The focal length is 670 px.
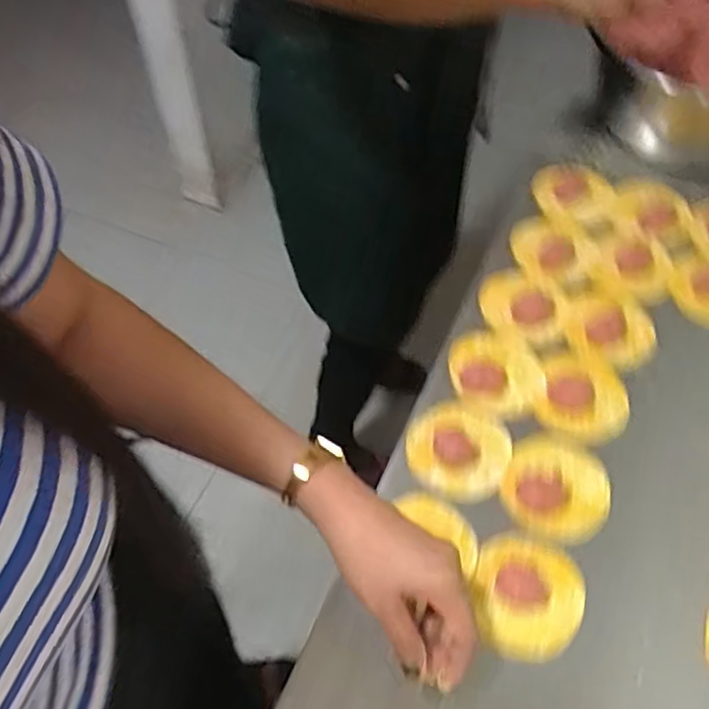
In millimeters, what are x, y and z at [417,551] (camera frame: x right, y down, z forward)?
(38, 121, 406)

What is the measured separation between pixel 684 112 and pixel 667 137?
41mm

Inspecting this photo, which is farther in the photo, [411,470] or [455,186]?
[455,186]

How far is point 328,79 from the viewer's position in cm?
72.7

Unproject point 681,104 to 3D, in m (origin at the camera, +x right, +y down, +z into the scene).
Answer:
(0.324, -0.248, 0.678)

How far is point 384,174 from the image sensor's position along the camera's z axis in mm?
829

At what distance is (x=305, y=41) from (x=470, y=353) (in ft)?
1.22

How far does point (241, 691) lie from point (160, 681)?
0.12m

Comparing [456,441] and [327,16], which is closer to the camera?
[456,441]

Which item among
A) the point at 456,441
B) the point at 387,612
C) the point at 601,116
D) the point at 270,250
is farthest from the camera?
the point at 270,250

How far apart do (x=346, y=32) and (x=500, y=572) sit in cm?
52.9

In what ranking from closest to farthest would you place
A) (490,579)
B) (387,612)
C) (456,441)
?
(387,612)
(490,579)
(456,441)

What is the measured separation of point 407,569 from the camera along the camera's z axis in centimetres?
39.8

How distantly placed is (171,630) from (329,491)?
0.77 m

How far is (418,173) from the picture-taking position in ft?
2.71

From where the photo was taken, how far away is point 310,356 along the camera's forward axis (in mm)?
1841

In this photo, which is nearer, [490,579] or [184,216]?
[490,579]

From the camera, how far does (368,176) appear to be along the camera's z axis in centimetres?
84.1

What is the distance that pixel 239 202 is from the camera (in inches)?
68.19

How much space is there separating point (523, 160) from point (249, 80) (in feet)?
2.72

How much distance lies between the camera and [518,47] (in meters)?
1.22

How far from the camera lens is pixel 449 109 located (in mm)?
723

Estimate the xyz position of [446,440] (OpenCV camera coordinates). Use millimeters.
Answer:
(76, 72, 552)
